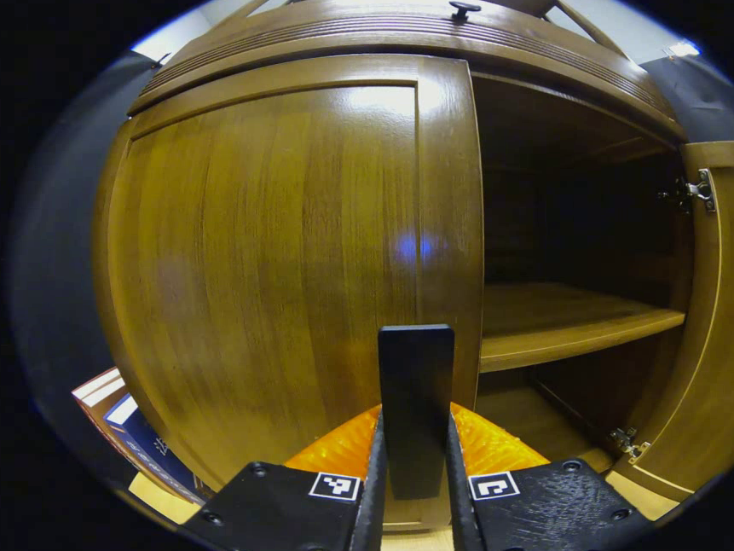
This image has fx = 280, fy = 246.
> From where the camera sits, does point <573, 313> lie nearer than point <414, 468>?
no
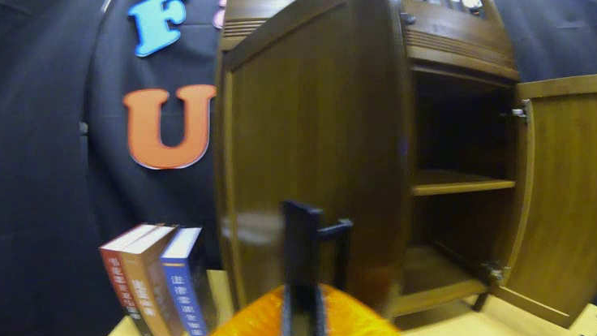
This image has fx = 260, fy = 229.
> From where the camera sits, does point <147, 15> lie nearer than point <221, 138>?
no
